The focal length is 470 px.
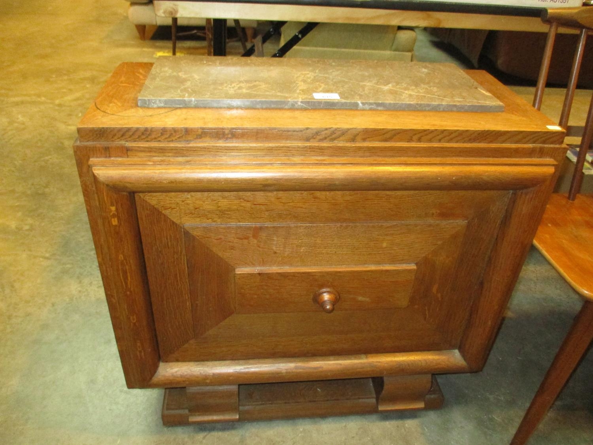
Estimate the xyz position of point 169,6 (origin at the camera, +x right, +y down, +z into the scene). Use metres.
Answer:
(-0.33, -0.57, 1.23)

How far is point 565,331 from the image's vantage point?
1.48 metres

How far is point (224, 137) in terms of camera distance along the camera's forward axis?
74 cm

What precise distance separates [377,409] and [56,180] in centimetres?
167

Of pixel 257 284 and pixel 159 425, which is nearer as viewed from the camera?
pixel 257 284

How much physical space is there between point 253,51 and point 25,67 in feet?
6.96

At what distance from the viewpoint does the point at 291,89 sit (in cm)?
85

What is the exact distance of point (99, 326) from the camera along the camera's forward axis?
1394 millimetres

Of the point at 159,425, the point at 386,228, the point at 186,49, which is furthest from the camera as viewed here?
the point at 186,49

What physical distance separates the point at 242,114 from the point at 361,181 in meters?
0.23

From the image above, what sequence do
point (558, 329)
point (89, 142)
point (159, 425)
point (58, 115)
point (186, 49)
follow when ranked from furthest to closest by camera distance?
point (186, 49)
point (58, 115)
point (558, 329)
point (159, 425)
point (89, 142)

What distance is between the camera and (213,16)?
4.14 feet

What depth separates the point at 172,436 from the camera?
1.11m

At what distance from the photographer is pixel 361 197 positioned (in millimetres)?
798

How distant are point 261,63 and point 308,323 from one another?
0.55m

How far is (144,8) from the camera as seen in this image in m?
3.61

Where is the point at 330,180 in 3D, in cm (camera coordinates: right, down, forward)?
(5, -7, 75)

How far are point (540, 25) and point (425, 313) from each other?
1.02 m

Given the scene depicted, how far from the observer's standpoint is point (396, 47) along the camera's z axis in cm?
249

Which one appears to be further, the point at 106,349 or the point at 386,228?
the point at 106,349

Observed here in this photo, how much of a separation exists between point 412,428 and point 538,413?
0.29m

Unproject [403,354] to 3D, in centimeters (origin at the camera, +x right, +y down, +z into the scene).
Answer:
(23, 29, 103)
